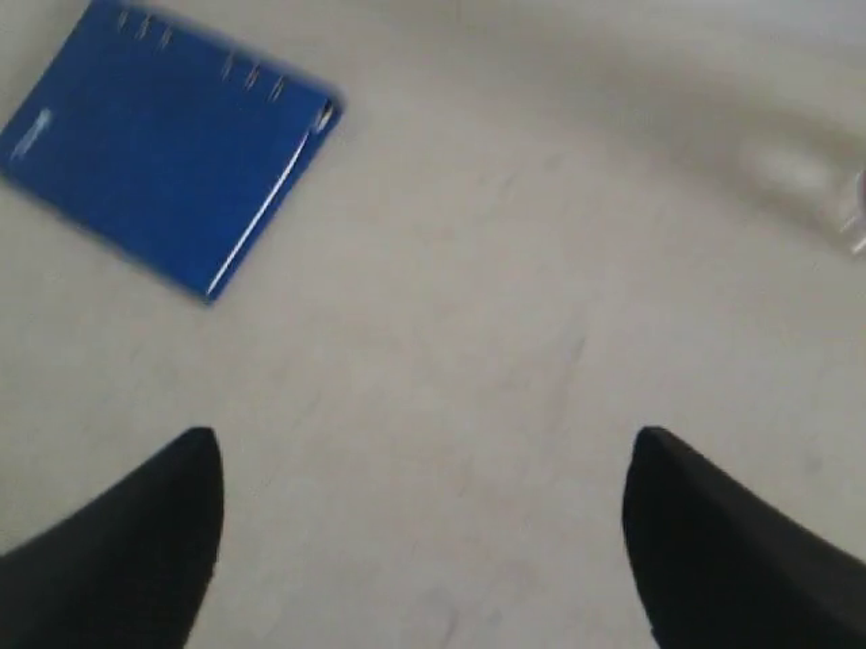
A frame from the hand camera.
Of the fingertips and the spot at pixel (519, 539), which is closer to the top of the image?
The fingertips
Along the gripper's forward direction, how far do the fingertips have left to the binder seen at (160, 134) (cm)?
Roughly 32.5 centimetres
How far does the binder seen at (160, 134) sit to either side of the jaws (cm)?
16.3 centimetres left
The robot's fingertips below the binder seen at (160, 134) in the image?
Yes
